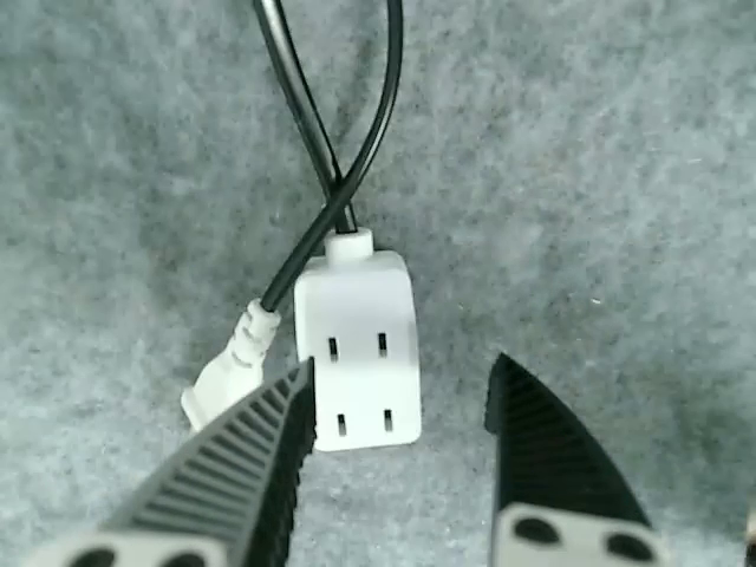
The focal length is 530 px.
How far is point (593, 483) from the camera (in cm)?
8.2
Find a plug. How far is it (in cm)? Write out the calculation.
Position in the image: (356, 324)
Edge pixels: (348, 234), (365, 447)
Size in pixels = √((365 - 348)² + (447 - 234)²) = 214 px
Physical size ≈ 5.8 cm
Distance from the camera = focal length × physical size / size in pixels = 530 × 5.8 / 214 = 14.4 cm
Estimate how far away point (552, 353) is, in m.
0.166
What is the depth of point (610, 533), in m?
0.072
